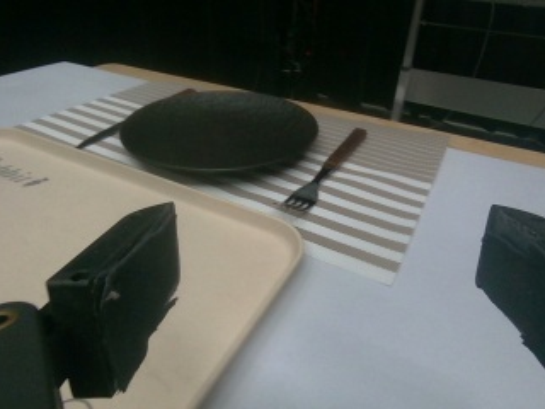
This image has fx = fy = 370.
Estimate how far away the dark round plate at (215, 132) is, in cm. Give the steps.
Real size ≈ 20.1 cm
Opposite edges: (121, 132), (317, 132)
Size in the image = 317 − 121 = 196 px
Depth = focal length × real size ÷ size in the image = 370 × 20.1 ÷ 196 = 37.9 cm
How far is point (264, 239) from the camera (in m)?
0.277
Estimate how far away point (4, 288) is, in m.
0.228
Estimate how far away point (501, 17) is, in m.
1.589
